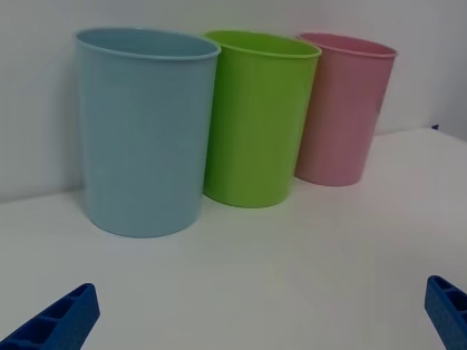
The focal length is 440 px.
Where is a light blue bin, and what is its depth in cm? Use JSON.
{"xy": [145, 116], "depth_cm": 46.7}
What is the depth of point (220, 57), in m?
0.56
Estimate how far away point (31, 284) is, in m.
0.44
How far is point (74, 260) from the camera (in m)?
0.48
